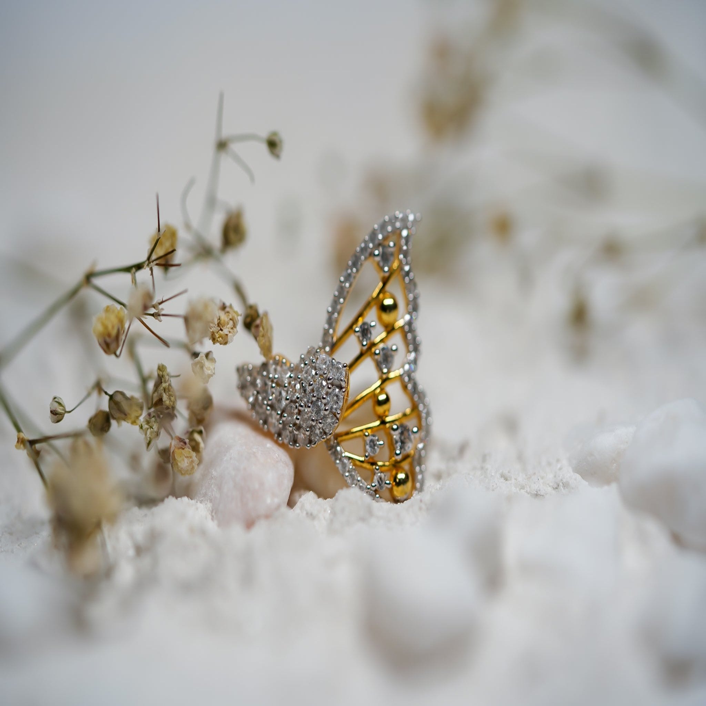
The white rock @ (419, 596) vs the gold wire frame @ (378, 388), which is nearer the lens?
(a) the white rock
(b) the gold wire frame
(a) the white rock
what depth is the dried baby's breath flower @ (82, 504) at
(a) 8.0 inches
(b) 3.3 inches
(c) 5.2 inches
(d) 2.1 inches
(d) 2.1 inches
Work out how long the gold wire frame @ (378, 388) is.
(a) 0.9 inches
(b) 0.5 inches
(a) 0.9 inches
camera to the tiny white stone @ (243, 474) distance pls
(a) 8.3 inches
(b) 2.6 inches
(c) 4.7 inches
(b) 2.6 inches
